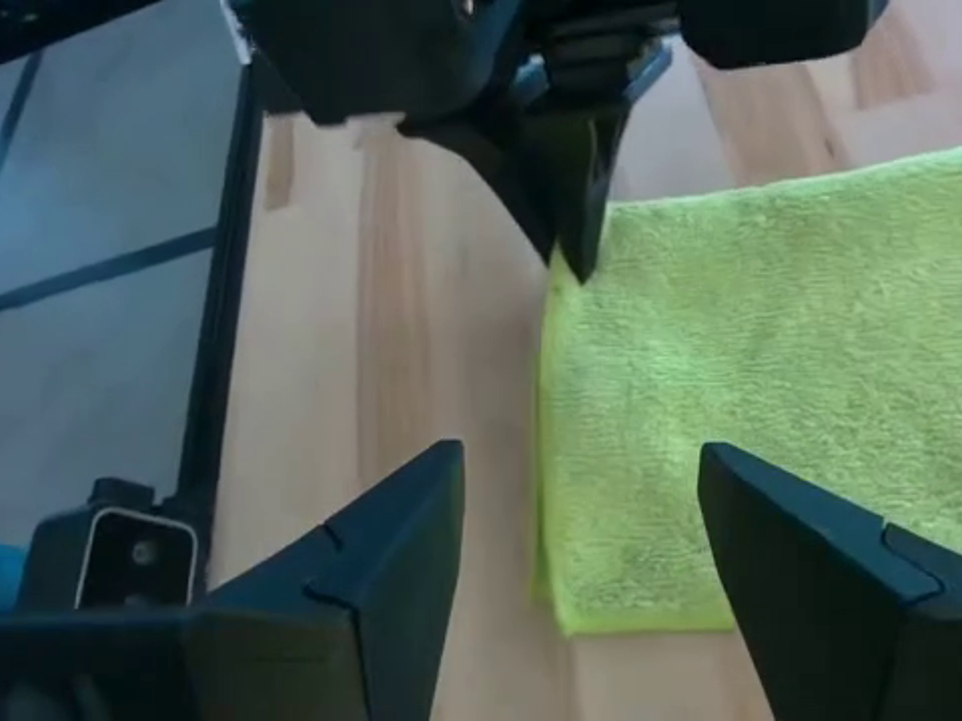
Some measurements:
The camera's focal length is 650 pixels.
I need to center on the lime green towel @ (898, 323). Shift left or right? right
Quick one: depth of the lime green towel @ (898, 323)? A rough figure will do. 22cm
